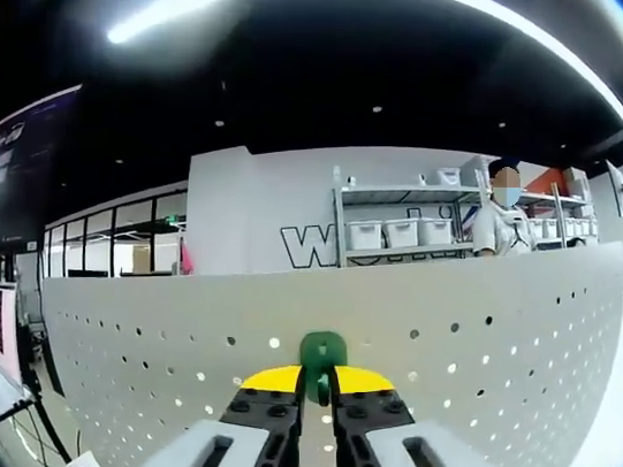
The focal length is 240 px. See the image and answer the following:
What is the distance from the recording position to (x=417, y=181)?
8.842 ft

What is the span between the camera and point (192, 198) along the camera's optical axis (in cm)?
266.1

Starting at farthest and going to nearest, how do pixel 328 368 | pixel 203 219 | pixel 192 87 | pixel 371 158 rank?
pixel 371 158, pixel 203 219, pixel 192 87, pixel 328 368

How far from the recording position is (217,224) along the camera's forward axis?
2.591m

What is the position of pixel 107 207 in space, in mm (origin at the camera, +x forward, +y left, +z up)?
(3441, 3900, 587)

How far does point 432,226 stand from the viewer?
2002mm

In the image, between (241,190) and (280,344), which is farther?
(241,190)

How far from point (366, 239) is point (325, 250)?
0.668 meters

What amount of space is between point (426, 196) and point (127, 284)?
2.631 meters

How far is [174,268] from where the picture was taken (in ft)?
7.841

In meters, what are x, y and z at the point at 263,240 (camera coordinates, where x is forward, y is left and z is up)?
(2.614, 0.524, -0.079)

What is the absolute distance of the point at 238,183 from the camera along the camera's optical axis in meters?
2.713

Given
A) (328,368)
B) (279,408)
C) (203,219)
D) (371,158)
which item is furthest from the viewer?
(371,158)

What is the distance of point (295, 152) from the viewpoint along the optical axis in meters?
2.836

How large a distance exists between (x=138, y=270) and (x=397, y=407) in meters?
4.352

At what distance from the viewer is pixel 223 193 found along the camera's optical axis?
2679mm

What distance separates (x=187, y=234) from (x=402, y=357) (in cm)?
286.9

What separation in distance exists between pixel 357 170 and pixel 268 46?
1.703 metres

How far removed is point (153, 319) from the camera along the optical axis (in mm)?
129

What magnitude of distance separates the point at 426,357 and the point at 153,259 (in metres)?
4.079

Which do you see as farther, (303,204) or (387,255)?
(303,204)

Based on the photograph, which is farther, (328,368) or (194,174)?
(194,174)

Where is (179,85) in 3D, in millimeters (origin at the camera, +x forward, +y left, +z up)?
(1801, 1285, 1476)
